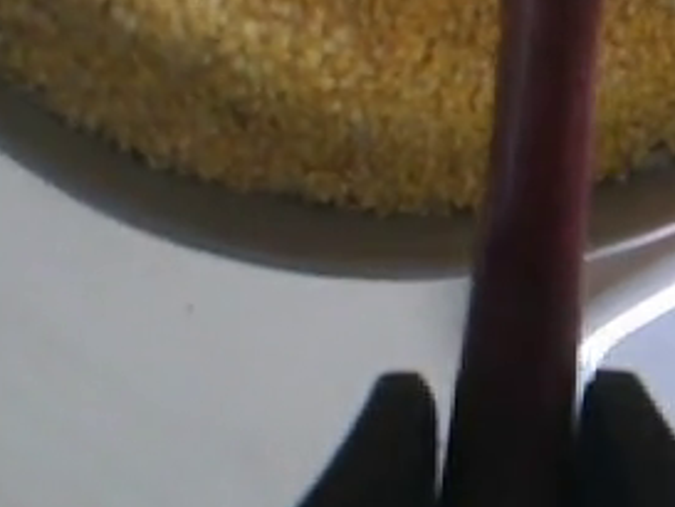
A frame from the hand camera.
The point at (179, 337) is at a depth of 24 cm.
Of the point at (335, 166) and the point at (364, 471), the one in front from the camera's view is the point at (364, 471).
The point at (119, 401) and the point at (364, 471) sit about 16 cm from each other.
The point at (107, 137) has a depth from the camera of 15 cm.
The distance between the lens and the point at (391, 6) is 15 cm.
